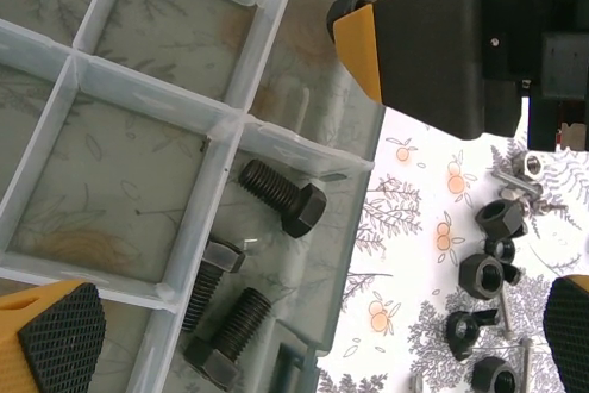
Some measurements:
Operator: Reading the image line by line, starting at the top like a page of text, which of the black screw at 301,206 or the black nut at 481,274 comes earlier?
Robot: The black screw
Operator: If the robot finishes with the black screw at 301,206 and moves on to the black nut at 481,274, is its sideways motion in the image to the left or right?
Robot: Right
Operator: A scanner reads this picture one horizontal line at a time, beginning with the top line. Which of the black nut at 481,274 or the black screw at 301,206 does it reach first?
Robot: The black screw
Operator: If this image were projected onto a see-through screen, is the black nut at 481,274 on the left or right for viewers behind the screen?
Robot: Left
